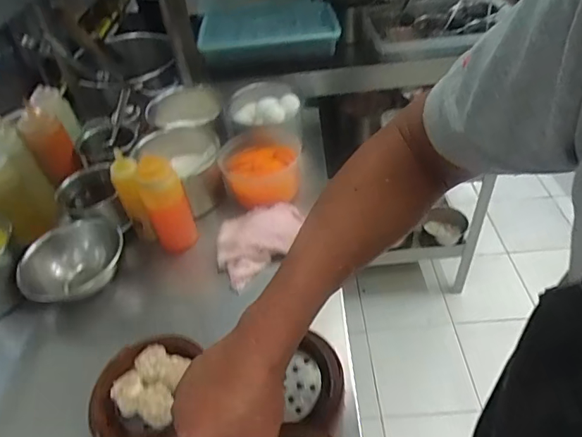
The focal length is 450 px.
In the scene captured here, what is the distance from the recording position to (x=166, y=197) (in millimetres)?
701

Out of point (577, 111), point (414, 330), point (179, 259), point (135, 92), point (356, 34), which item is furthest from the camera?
point (414, 330)

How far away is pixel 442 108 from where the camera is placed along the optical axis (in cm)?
34.2

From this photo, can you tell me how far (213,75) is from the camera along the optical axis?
1011 mm

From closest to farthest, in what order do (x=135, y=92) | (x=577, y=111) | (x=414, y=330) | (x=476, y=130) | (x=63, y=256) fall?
(x=577, y=111)
(x=476, y=130)
(x=63, y=256)
(x=135, y=92)
(x=414, y=330)

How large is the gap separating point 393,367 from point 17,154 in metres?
1.207

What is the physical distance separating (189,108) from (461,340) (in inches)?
46.28

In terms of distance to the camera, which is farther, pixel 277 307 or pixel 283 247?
pixel 283 247

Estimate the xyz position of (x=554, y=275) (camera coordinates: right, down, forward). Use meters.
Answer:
(0.995, 0.214, 1.697)

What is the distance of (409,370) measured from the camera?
1.461 meters

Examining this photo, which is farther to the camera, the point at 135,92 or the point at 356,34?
the point at 356,34

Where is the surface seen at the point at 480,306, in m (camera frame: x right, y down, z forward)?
(0.671, 0.314, 1.596)

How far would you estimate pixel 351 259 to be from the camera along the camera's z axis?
39.5cm

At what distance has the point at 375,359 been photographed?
1.471 meters

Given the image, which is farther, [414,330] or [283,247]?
[414,330]

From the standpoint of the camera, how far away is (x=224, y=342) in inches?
15.33

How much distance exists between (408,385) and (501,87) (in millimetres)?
1302

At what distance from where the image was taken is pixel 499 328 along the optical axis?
1.567 m

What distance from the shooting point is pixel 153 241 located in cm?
79.8

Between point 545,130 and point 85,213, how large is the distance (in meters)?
0.685

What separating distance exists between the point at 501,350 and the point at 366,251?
4.543 ft

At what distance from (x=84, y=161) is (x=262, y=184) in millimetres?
342

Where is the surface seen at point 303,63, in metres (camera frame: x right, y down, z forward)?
(0.029, -0.362, 1.052)
